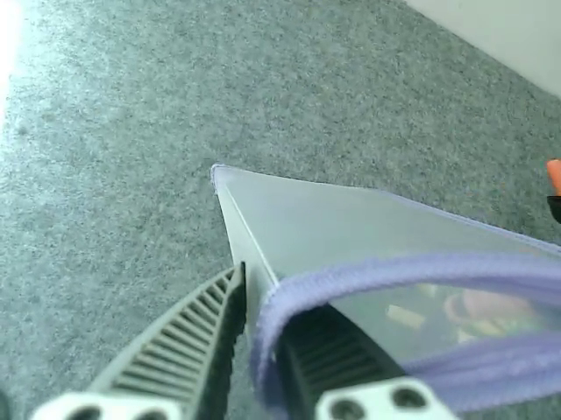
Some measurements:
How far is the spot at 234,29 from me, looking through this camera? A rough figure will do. Measured from the camera, the spot at 234,29 is 37 cm away.
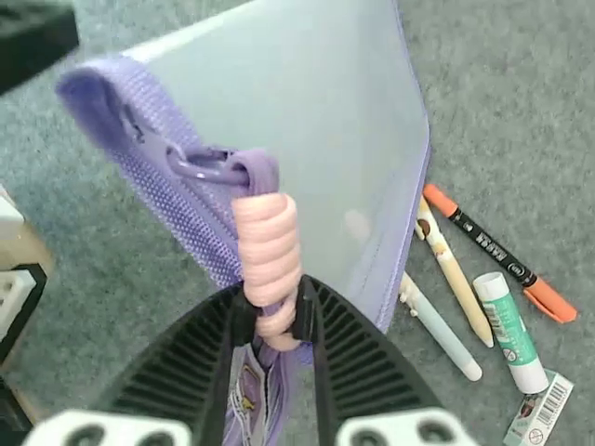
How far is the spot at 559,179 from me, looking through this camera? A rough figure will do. Measured from the camera, the spot at 559,179 is 30 cm away.
